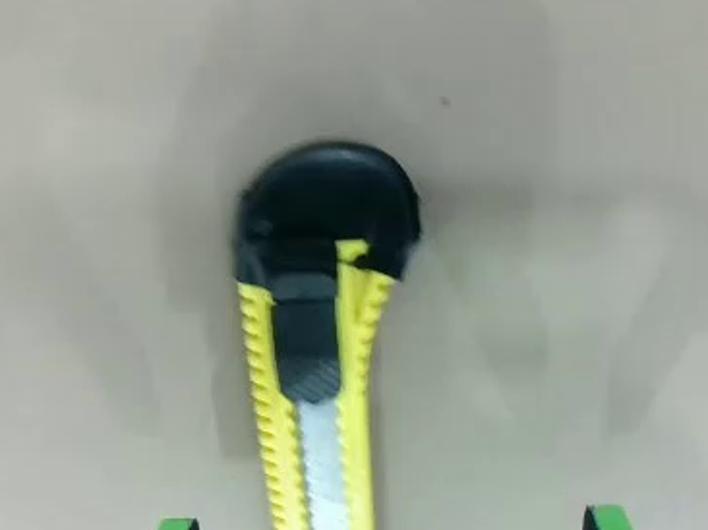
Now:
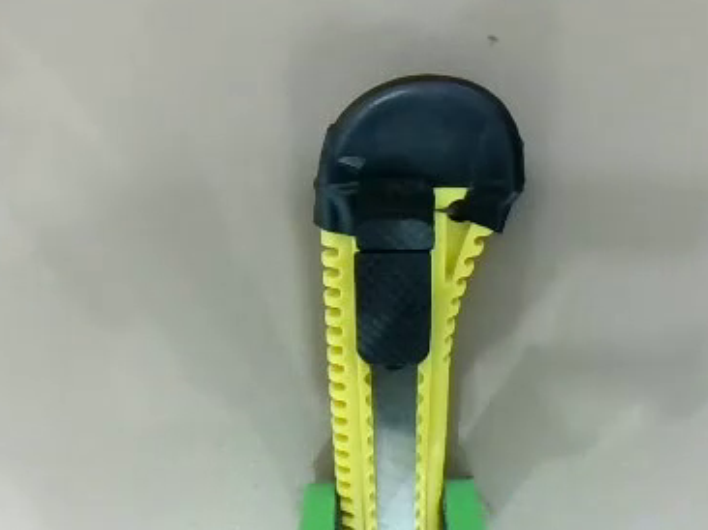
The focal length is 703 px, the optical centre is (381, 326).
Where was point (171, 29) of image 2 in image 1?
[137, 97]
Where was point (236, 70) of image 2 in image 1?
[199, 135]
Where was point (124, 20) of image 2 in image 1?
[92, 88]
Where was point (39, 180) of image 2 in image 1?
[16, 239]
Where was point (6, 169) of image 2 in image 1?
out of view
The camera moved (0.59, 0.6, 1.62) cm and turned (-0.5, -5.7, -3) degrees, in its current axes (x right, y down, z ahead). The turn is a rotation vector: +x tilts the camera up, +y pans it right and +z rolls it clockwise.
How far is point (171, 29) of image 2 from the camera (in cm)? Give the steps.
Same point in image 1: (137, 97)
Lens distortion: too large to triangulate
Estimated depth ≈ 12.4 cm
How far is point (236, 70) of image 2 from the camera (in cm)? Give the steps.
Same point in image 1: (199, 135)
Lens distortion: too large to triangulate
Estimated depth ≈ 12.6 cm
